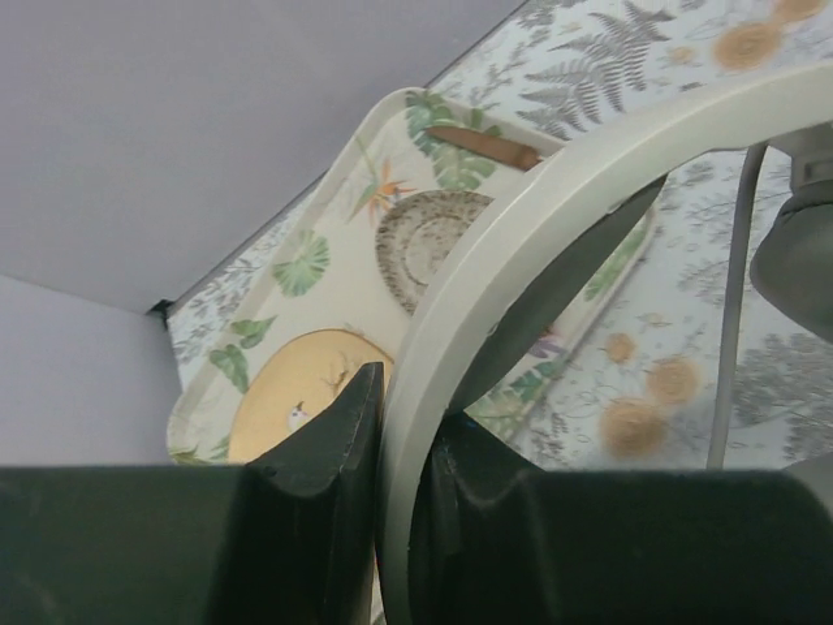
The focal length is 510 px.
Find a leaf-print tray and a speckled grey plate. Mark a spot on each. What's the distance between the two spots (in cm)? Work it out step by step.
Leaf-print tray: at (322, 285), depth ≈ 49.6 cm
Speckled grey plate: at (418, 233), depth ≈ 44.7 cm
Offset in the image plane ≈ 10.1 cm
Depth offset = 49.6 - 44.7 = 4.9 cm
Total distance = √(offset in the image plane² + depth offset²) = √(10.1² + 4.9²) = 11.2 cm
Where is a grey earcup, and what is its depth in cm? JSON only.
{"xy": [790, 272], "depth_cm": 12.3}
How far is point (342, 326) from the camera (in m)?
0.467
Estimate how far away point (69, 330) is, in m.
0.546
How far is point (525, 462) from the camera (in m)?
0.081
